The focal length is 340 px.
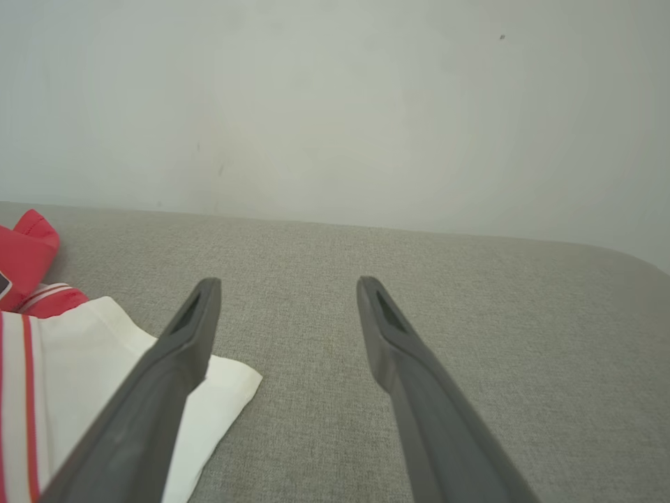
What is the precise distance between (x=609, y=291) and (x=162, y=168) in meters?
0.591

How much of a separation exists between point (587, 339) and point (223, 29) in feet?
1.686

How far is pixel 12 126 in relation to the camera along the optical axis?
0.493m

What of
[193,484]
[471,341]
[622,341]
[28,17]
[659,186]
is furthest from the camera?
[659,186]

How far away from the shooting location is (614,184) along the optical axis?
20.87 inches

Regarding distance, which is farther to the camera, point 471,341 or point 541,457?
point 471,341

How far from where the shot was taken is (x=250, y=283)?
27.0cm

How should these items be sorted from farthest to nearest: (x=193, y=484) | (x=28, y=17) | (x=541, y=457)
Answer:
1. (x=28, y=17)
2. (x=541, y=457)
3. (x=193, y=484)

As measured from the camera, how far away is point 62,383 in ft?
0.553

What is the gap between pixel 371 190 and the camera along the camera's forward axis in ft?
1.782

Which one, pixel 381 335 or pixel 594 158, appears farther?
pixel 594 158

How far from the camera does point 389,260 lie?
0.327 m

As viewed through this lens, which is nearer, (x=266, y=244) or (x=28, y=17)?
(x=266, y=244)

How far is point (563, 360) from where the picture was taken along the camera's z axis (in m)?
0.242

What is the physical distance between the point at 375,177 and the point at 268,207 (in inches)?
7.03

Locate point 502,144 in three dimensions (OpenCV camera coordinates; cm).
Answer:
(23.5, -15.1, 50.4)

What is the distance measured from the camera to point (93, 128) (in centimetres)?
49.6

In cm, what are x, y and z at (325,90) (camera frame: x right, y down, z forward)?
(-1.3, -22.2, 47.0)

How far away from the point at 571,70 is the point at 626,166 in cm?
16.9

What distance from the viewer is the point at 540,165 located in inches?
20.39

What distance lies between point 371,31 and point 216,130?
0.253 meters

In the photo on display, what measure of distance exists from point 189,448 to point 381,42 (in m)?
0.478

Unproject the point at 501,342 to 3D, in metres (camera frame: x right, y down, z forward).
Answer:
(0.114, 0.063, 0.248)
